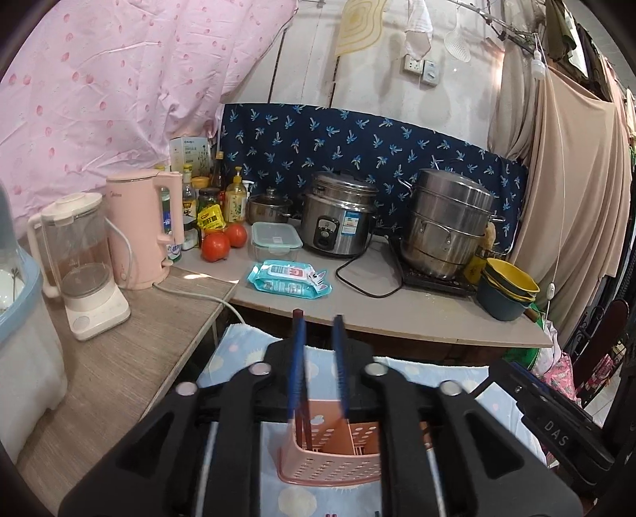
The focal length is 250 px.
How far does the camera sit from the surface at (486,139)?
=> 91.0 centimetres
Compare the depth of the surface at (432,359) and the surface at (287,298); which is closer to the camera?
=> The surface at (287,298)
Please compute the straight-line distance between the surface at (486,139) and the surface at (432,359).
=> 106.3 centimetres
